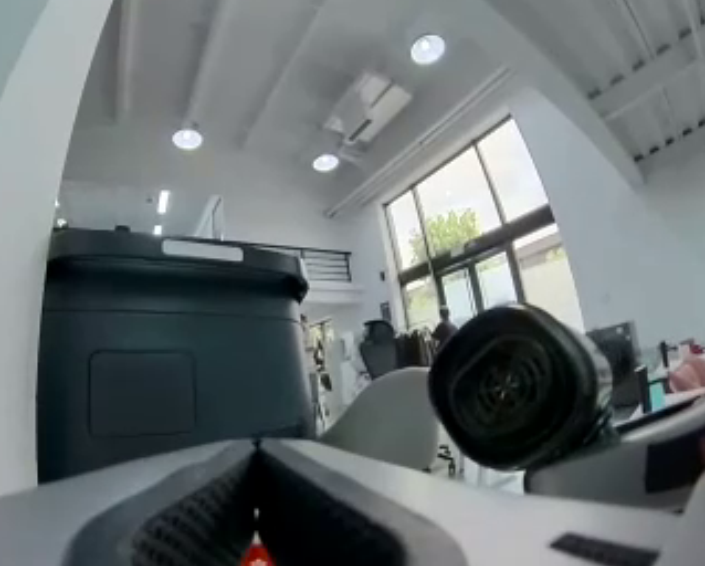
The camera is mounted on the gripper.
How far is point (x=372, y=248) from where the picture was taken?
664 cm
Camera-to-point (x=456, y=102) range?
471 cm
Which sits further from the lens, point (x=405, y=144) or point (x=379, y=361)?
Point (x=405, y=144)
